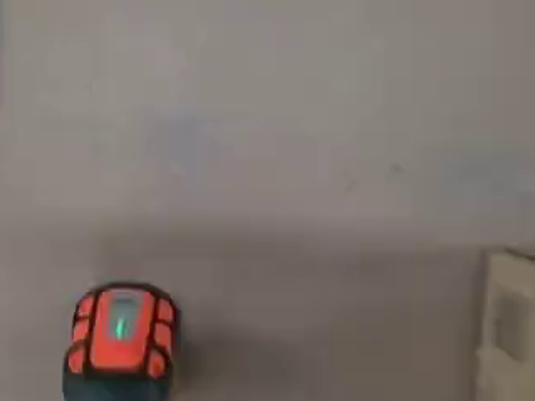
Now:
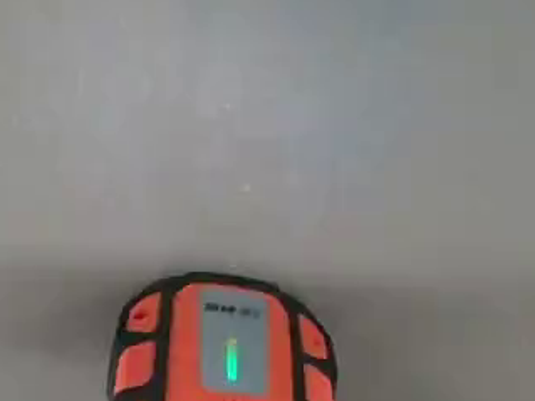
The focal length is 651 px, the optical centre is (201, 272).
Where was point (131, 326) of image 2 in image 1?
[80, 313]
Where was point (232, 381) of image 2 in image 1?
[119, 335]
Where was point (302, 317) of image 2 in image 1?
[161, 299]
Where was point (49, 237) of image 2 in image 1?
[39, 272]
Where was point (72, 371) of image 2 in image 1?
[59, 335]
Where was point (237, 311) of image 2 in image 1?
[126, 302]
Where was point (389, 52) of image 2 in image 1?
[193, 165]
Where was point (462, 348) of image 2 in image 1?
[249, 305]
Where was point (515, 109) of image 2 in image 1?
[260, 186]
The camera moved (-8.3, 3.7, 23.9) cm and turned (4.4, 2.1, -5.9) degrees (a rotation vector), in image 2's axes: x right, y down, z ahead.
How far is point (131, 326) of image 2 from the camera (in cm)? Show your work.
Match in image 1: (80, 313)
Lens distortion: small
Without the rotation = (80, 313) rotated by (-4.4, -2.1, 5.9) degrees = (48, 350)
Parallax in x = 48 - 131 = -83 px
Pixels from centre = 48 - 201 = -153 px
Depth = (focal length * move right - pixels from centre * move ahead) / parallax = (651 * (-8.3) - (-153) * 23.9) / (-83) = (-5403.3 - (-3656.7)) / (-83) = -1746.6 / (-83) = 21.0 cm
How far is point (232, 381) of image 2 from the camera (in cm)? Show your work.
Match in image 1: (119, 335)
Lens distortion: small
Without the rotation = (119, 335) rotated by (-4.4, -2.1, 5.9) degrees = (85, 376)
Parallax in x = 85 - 232 = -147 px
Pixels from centre = 85 - 201 = -116 px
Depth = (focal length * move right - pixels from centre * move ahead) / parallax = (651 * (-8.3) - (-116) * 23.9) / (-147) = (-5403.3 - (-2772.4)) / (-147) = -2630.9 / (-147) = 17.9 cm
